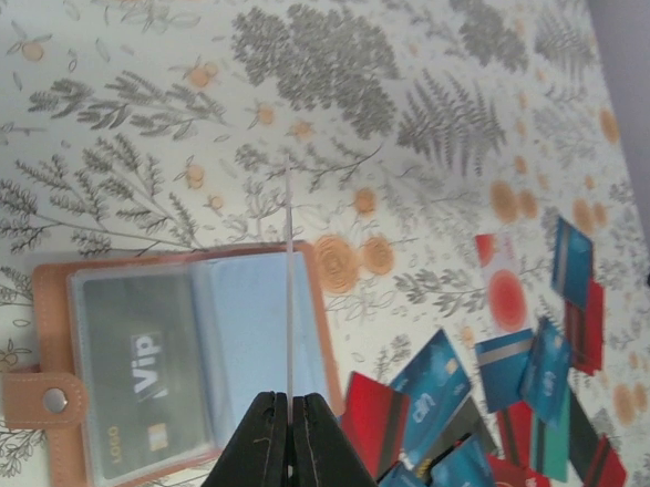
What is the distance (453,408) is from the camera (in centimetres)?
35.4

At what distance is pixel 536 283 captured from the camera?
0.458 meters

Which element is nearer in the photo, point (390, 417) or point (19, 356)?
point (19, 356)

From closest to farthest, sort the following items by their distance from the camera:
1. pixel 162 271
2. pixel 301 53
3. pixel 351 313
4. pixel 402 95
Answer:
1. pixel 162 271
2. pixel 351 313
3. pixel 301 53
4. pixel 402 95

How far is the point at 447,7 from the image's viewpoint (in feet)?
1.523

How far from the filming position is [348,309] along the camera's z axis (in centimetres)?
31.3

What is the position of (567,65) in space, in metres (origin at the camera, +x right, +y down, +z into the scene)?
(0.289, -0.213, 0.600)

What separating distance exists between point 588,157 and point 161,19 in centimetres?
50.6

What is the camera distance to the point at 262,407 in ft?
0.272

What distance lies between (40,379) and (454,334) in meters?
0.287

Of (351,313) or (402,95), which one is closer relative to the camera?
(351,313)

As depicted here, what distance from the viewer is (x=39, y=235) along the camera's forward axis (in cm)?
20.8

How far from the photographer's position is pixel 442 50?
0.442m

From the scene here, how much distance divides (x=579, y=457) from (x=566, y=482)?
32 millimetres

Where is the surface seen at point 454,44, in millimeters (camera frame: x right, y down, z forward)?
(119, -185, 457)

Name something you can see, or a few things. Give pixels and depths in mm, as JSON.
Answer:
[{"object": "black VIP card", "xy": [143, 369], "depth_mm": 216}]

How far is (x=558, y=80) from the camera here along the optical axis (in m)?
0.578

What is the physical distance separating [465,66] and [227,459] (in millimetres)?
463
